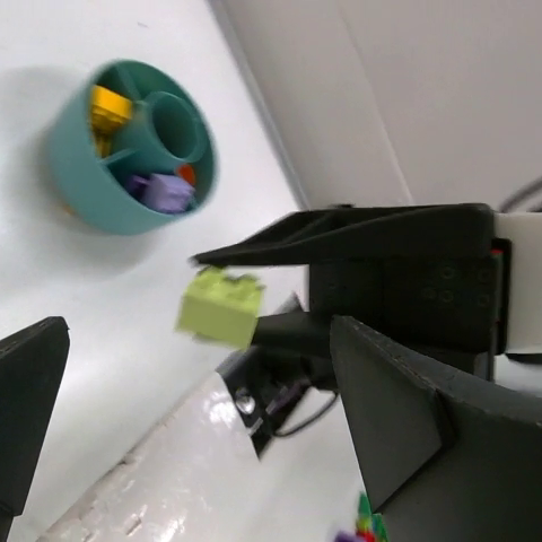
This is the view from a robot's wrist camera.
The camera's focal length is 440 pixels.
1. left/right distance from the fingertips to the yellow brick at (x=111, y=106)
(in centimeters) Digits only. Count right as positive.
-8.0
2. How far from the camera would you say the yellow brick at (x=111, y=106) is, in centimeters? Digits only.
37.3
3. How far is the purple brick at (x=159, y=192) beyond where the jaws currently end, along the gripper axis, in centimeters? Digits only.
21.5
4. How far away from the viewer does the teal bowl at (x=92, y=181) sit, in centimeters? Digits only.
36.3
